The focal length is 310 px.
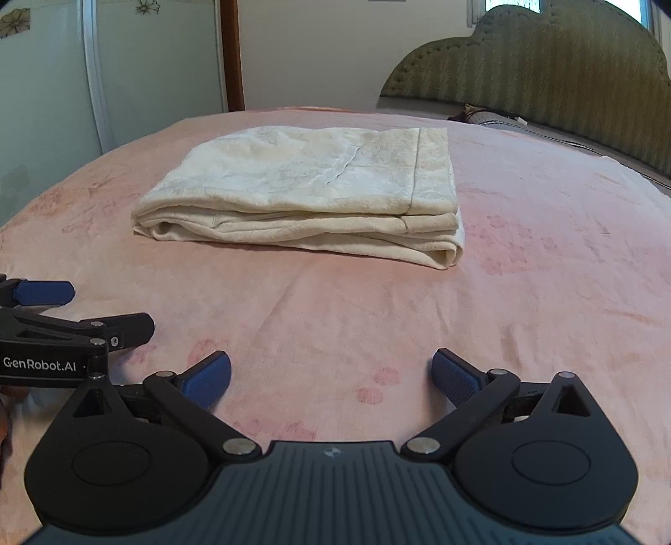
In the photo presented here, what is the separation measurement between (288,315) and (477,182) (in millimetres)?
272

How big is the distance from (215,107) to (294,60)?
441 millimetres

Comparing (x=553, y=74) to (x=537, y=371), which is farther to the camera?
(x=553, y=74)

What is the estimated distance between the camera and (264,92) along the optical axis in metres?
1.34

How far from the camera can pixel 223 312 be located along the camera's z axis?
0.17m

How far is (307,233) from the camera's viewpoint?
205 mm

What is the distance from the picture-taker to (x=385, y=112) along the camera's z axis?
126.9cm

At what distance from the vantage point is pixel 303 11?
1.03m

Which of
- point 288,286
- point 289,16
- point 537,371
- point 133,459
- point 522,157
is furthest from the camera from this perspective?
point 289,16

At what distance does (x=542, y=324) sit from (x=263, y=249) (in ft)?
0.62

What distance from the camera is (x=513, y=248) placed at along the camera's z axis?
21.7 cm

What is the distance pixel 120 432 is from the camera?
51 mm

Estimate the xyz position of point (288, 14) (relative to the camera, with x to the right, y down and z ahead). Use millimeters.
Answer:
(-217, -1231, 1051)

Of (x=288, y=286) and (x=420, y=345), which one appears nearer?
(x=420, y=345)

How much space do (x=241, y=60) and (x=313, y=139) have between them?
4.596 ft

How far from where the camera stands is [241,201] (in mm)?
203

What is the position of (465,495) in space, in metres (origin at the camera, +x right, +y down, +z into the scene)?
(0.023, 0.038, 0.042)

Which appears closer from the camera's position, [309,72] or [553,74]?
[553,74]

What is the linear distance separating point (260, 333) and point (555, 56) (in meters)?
1.51

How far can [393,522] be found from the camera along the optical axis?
38mm

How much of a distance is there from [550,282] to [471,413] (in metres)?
0.17

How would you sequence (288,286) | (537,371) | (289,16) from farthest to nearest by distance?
(289,16) > (288,286) > (537,371)

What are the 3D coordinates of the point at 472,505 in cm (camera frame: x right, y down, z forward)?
(2.3, 3.8, 4.0)
